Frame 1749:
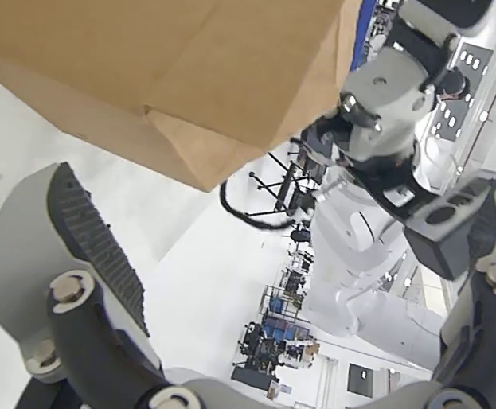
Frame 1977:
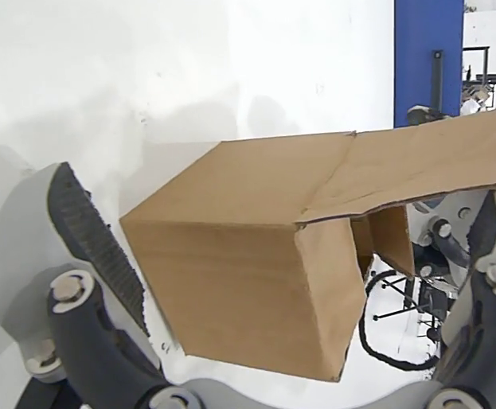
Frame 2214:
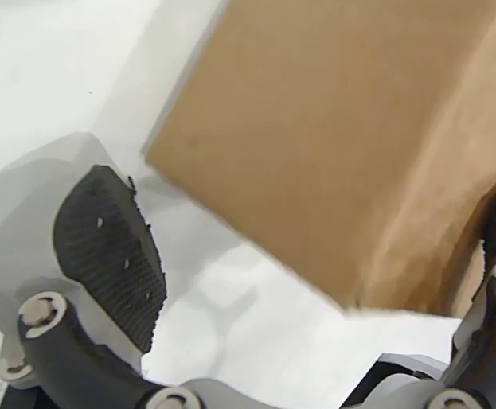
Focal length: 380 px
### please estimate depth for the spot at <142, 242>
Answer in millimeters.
~114 millimeters

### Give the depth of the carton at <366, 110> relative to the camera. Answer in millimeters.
~77 millimeters

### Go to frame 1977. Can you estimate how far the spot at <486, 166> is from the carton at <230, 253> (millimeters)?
~93 millimeters

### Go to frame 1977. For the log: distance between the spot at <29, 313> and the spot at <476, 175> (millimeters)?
~117 millimeters

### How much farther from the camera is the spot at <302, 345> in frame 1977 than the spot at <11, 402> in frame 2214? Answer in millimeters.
70 millimeters

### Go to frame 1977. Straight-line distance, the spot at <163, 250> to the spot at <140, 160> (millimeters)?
~40 millimeters

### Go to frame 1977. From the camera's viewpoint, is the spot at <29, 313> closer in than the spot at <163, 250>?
yes

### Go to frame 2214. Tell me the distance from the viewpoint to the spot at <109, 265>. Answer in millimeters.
~98 millimeters

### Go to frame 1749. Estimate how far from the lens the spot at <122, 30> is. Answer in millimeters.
~124 millimeters

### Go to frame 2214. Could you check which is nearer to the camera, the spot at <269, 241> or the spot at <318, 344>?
the spot at <269, 241>

